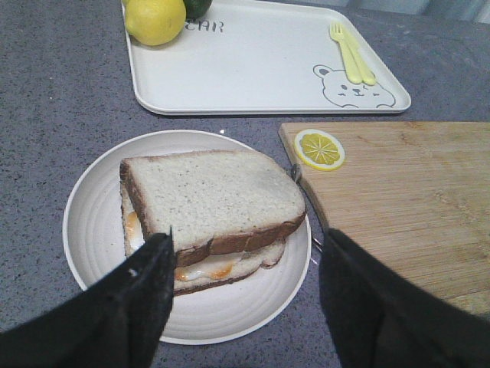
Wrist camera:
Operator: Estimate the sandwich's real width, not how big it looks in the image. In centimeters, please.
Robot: I'd say 14.5 cm.
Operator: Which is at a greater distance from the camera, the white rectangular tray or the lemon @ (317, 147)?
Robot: The white rectangular tray is the more distant one.
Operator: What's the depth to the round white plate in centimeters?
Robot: Estimated at 28.2 cm.
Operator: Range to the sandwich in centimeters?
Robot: Maybe 29.2 cm.
